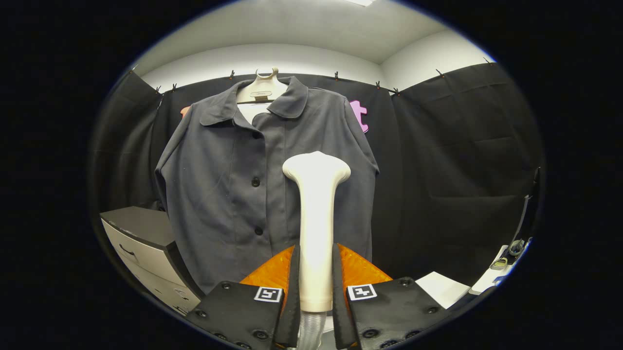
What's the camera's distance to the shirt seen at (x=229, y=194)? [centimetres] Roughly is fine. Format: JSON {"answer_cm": 26}
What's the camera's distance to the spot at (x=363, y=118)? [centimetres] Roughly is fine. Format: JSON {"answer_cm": 108}
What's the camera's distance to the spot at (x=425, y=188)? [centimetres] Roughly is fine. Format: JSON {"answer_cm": 95}
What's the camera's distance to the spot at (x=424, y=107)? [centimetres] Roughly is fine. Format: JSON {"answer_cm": 92}
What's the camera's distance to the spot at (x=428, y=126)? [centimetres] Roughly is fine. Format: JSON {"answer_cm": 92}
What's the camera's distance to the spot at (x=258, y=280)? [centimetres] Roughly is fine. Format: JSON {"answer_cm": 8}
